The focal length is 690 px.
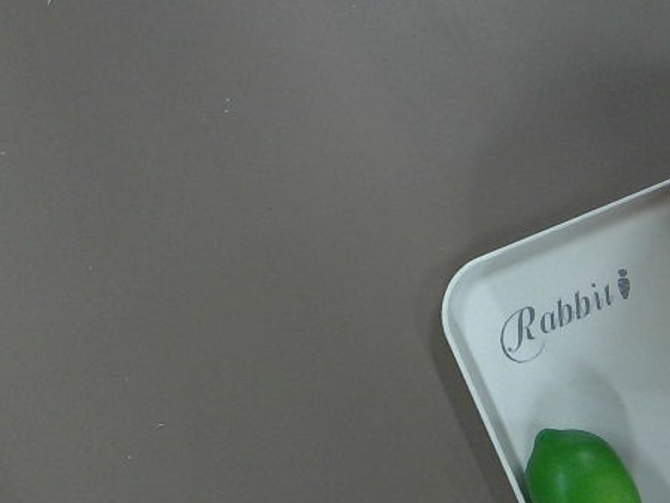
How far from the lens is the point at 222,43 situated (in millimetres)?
402

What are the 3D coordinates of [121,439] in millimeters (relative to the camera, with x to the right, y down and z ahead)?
(-109, 96, 359)

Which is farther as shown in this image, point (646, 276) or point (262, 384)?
point (646, 276)

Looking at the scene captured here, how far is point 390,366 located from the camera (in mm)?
378

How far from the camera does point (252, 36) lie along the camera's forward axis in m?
0.405

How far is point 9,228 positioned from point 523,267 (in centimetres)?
28.3

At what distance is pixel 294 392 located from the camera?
0.371m

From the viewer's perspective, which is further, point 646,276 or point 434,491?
point 646,276

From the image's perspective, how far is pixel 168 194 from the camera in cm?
38.4

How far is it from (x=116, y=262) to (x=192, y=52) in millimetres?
129

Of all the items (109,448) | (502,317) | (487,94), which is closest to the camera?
(109,448)

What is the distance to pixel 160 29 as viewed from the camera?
400 millimetres

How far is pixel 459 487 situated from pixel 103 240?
0.758 feet

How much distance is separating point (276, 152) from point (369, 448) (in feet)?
0.558

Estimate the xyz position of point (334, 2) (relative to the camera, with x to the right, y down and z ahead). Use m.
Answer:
(0.000, -0.151, 0.413)

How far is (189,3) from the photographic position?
405 millimetres

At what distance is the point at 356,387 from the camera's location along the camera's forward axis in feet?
1.227

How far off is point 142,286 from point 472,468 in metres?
0.201

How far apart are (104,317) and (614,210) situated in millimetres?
292

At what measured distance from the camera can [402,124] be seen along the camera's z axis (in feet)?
1.324

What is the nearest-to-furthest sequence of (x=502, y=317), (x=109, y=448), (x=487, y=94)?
(x=109, y=448) < (x=502, y=317) < (x=487, y=94)

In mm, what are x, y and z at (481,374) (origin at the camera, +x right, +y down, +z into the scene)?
(80, 67, 380)
